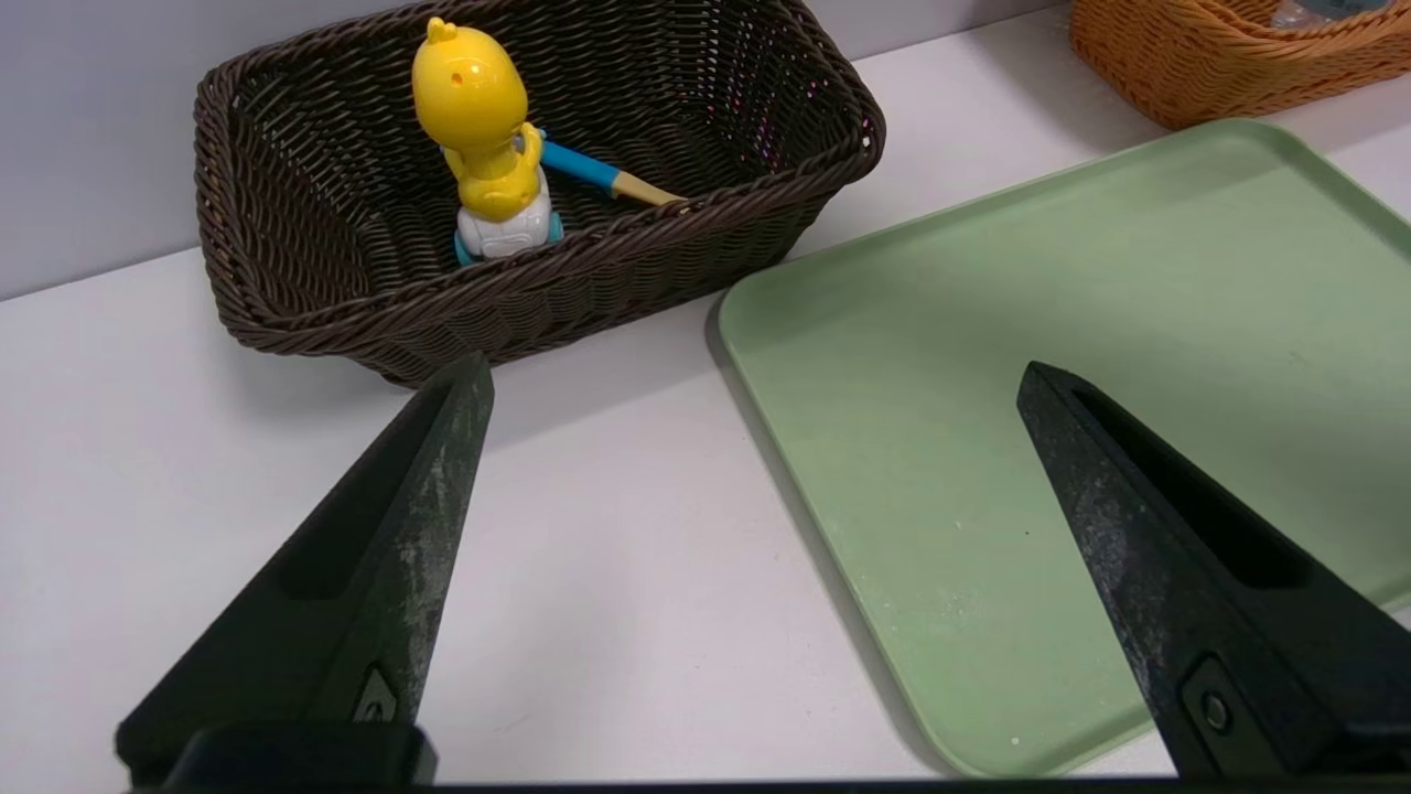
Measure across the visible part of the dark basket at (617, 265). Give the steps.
Real size ≈ 30.1 cm
Edges: (202, 252), (857, 75)
Size in the image = √((857 - 202)² + (252 - 75)²) = 678 px
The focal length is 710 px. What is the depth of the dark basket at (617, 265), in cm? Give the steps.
Distance = focal length · real size / size in the image = 710 · 30.1 / 678 = 31.5 cm
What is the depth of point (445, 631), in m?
0.311
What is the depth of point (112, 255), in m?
0.429
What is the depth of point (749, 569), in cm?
31.8
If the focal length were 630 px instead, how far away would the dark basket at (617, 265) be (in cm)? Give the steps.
Distance = focal length · real size / size in the image = 630 · 30.1 / 678 = 28.0 cm
